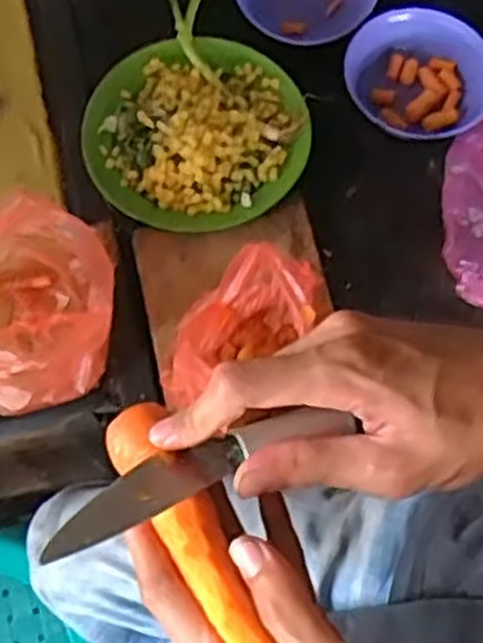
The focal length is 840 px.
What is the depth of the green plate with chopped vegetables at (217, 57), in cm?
80.5
